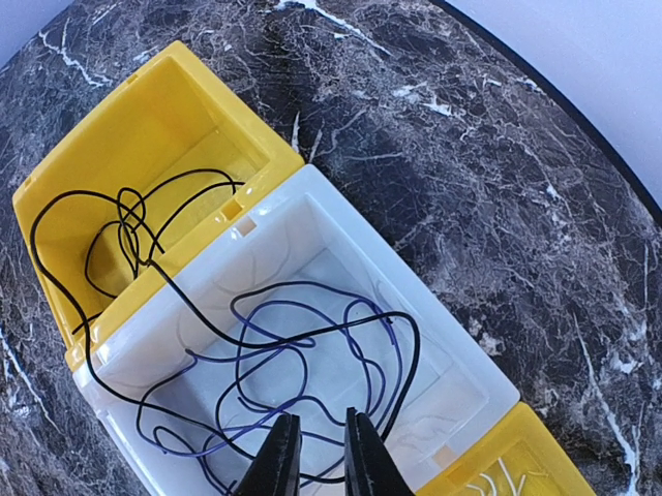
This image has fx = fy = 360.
- fingers to the yellow bin at (171,121) forward along the approach axis (inches): 6.1
- sideways and up-down fingertip shift to the yellow bin at (171,121) (inches): 3.8 to the left, 2.9 up
